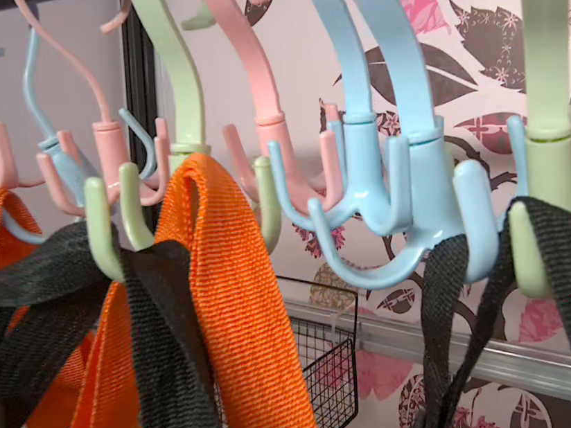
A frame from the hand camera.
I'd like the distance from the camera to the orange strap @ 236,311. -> 15.9 cm.
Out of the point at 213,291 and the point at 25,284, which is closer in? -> The point at 213,291.
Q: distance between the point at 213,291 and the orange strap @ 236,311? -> approx 1.0 cm
